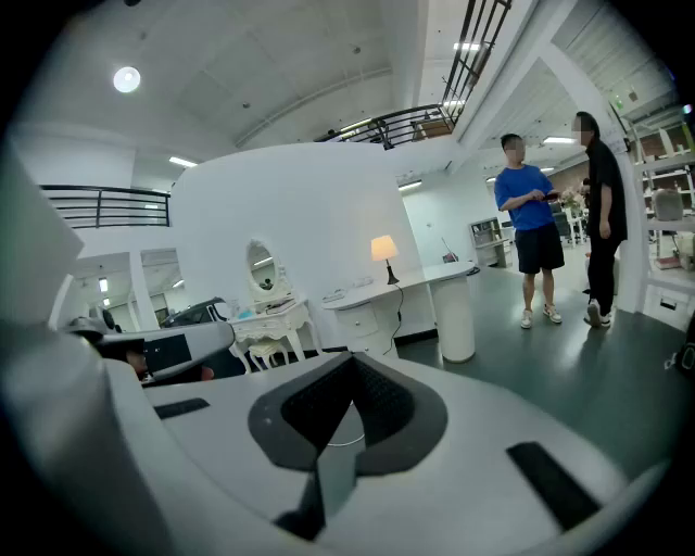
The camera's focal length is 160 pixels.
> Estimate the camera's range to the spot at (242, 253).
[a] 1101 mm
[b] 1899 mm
[b] 1899 mm
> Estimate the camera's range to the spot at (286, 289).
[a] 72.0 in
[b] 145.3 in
[a] 72.0 in
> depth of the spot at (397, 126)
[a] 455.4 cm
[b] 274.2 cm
[b] 274.2 cm
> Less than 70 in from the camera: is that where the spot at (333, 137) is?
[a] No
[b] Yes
[a] No
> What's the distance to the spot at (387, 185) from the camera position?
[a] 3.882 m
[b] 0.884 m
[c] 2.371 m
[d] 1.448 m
[d] 1.448 m
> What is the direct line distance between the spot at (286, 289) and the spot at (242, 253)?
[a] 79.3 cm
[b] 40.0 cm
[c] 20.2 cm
[a] 79.3 cm
